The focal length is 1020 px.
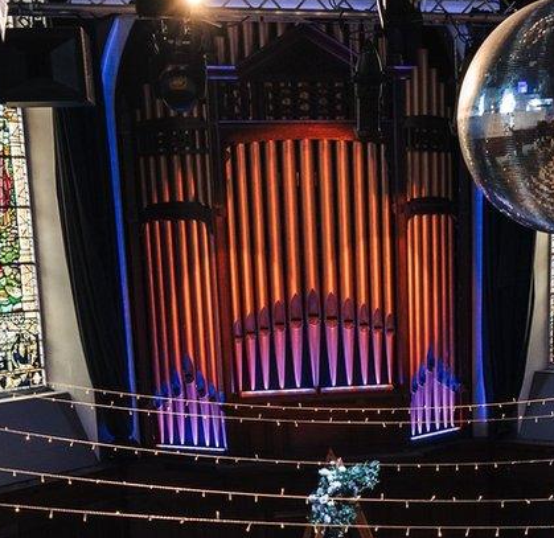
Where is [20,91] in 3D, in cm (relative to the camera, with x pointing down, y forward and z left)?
(-88, 551, 128)

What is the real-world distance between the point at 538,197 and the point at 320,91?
8.28 m

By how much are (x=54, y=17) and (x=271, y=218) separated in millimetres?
2593

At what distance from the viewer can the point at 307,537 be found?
31.2 feet

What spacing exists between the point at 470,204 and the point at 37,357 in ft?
15.2

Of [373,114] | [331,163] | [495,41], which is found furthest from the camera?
[331,163]

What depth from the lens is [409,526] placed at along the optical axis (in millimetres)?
10001

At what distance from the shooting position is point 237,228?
1013 cm

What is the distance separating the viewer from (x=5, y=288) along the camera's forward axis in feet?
33.7

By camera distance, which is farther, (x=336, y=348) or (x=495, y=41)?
(x=336, y=348)

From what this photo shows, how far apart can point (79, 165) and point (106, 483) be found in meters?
2.96

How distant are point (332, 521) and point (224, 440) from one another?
59.7 inches

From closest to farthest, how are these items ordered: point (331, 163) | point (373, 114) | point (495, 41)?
point (495, 41), point (373, 114), point (331, 163)

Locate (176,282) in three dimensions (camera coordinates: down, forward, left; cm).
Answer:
(14, 1018, 96)

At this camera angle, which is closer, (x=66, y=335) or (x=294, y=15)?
(x=294, y=15)

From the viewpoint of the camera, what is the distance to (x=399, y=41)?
649cm

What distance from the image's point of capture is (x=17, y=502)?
9.73m

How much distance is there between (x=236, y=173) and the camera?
398 inches

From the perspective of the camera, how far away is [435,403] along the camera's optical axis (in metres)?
10.5

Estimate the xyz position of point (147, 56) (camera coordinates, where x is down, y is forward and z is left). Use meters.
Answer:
(-1.91, 9.80, 1.15)

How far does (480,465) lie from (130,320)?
3948 millimetres

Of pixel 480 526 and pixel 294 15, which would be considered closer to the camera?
pixel 294 15

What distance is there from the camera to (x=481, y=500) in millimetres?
9921
